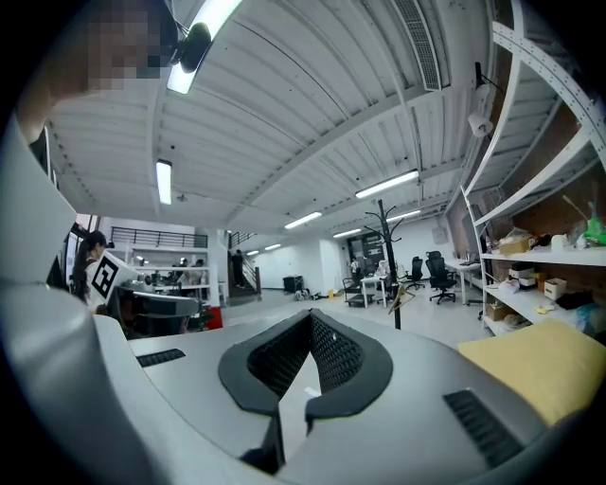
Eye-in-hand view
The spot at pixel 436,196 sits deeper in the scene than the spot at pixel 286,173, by 5.0 ft.
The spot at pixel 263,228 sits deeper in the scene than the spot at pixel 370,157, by 9.4 ft.
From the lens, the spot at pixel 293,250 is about 20.2 ft away.
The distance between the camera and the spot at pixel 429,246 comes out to 15.1 ft.
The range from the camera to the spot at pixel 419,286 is 14.1 ft.
